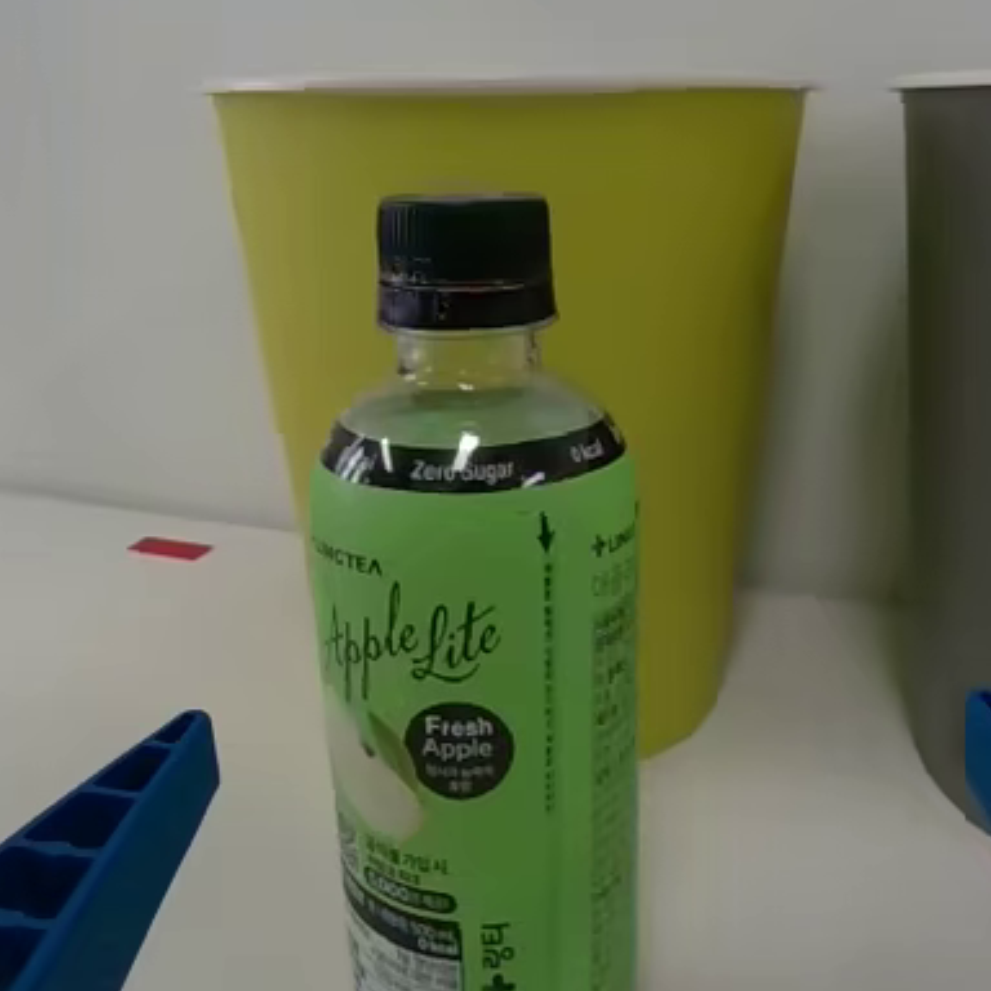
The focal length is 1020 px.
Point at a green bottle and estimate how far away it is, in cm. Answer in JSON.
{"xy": [476, 556], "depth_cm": 16.2}
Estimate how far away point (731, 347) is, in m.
0.324
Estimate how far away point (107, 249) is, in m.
0.534
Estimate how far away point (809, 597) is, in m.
0.478
